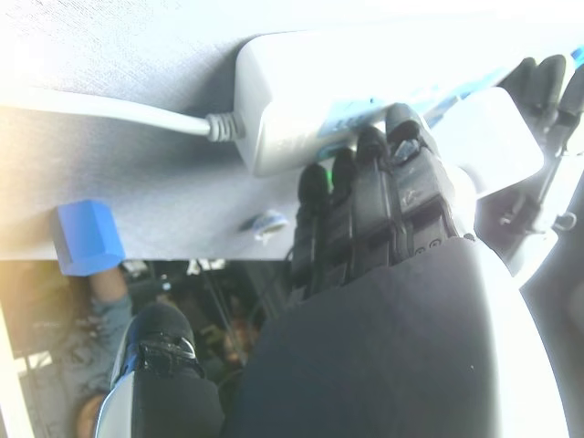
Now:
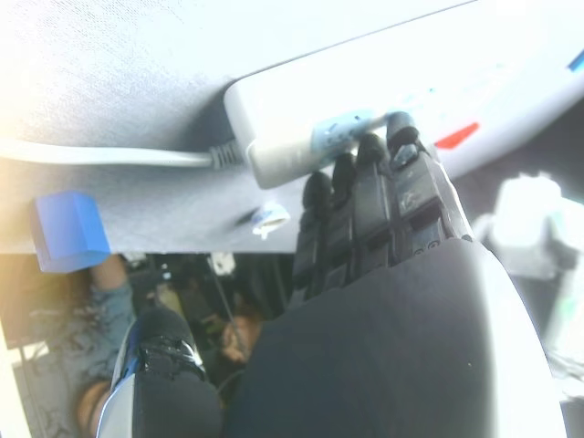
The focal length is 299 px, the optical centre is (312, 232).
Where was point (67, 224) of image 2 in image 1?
[86, 230]
